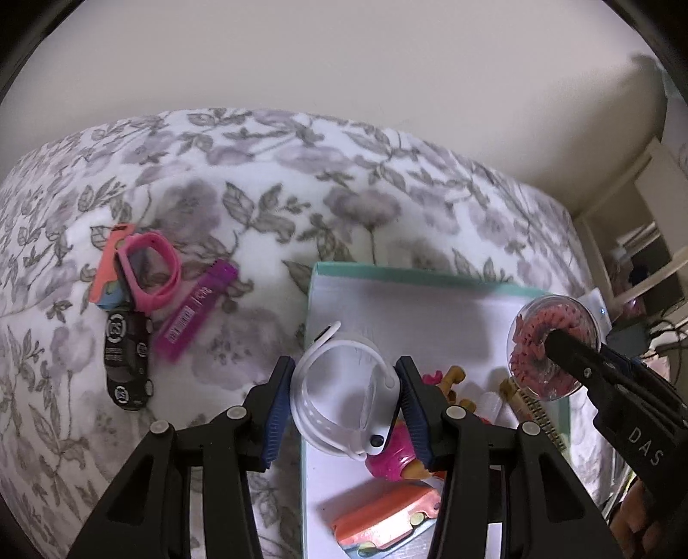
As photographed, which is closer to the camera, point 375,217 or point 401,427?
point 401,427

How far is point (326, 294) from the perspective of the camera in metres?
0.185

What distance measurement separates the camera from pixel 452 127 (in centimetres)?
29.0

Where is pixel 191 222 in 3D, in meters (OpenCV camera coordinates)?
(-0.126, -0.061, 0.189)

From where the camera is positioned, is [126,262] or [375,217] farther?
[375,217]

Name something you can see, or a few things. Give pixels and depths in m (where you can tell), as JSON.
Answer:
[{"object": "bed", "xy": [257, 193], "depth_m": 0.209}, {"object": "white band", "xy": [344, 408]}]

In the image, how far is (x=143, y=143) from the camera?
21.8 cm

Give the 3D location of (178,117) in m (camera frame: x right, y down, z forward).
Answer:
(-0.222, -0.240, 0.243)

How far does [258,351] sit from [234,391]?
30 mm

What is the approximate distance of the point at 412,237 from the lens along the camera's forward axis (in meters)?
0.225

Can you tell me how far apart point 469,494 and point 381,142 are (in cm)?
32.5

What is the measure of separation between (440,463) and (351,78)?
1.196 feet

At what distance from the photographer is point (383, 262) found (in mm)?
209

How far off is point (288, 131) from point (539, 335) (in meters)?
0.308

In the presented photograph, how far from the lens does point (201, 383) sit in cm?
14.7

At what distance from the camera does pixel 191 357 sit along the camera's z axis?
0.152m

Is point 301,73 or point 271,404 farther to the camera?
point 301,73

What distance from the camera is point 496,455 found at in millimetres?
60
